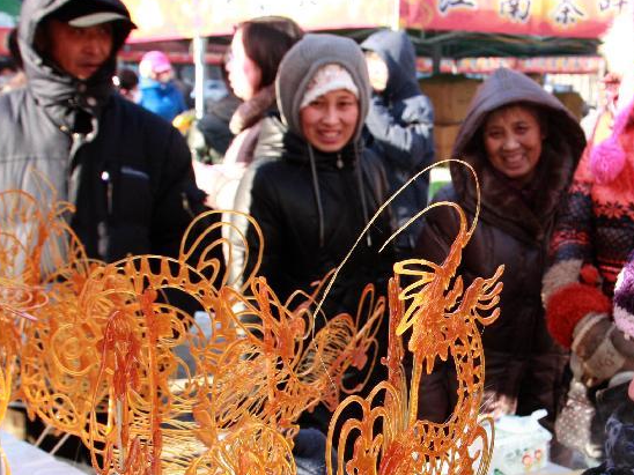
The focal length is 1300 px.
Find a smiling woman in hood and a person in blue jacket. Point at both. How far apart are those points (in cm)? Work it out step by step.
Smiling woman in hood: at (509, 235), depth ≈ 303.1 cm
Person in blue jacket: at (398, 126), depth ≈ 434.6 cm
Offset in the image plane ≈ 57.5 cm
Depth offset = 434.6 − 303.1 = 131.5 cm
Straight-line distance = √(offset in the image plane² + depth offset²) = √(57.5² + 131.5²) = 143.5 cm
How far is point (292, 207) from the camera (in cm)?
286.9
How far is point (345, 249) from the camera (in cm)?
294.5
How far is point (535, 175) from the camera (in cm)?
311.5
